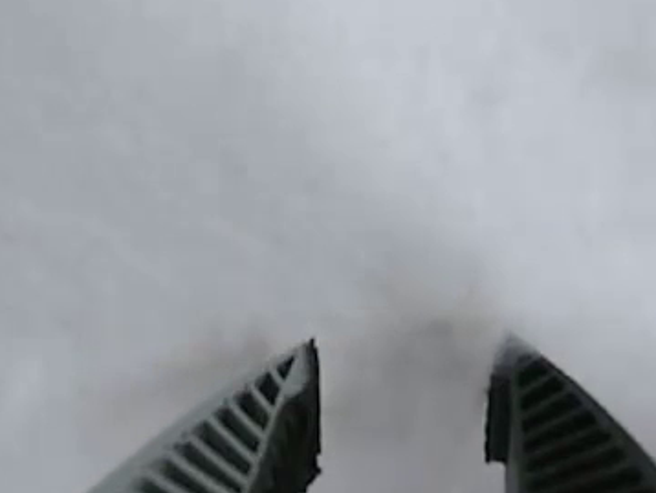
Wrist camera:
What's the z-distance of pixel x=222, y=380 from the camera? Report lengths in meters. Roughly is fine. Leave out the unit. 0.11
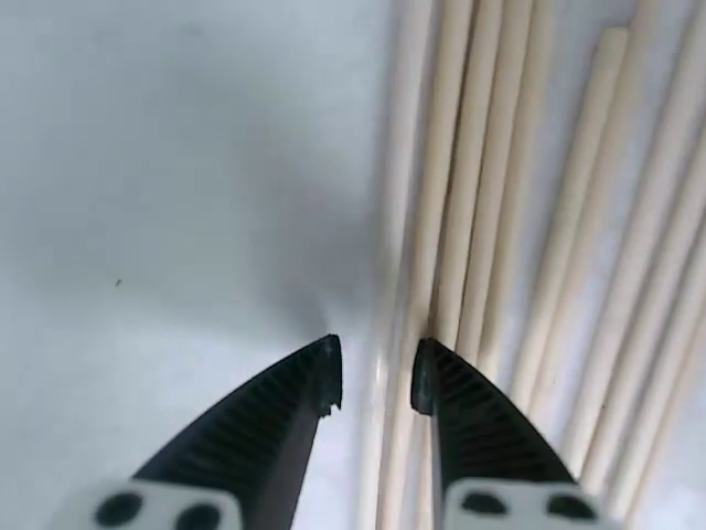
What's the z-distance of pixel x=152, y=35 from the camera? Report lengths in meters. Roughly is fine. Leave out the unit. 0.11
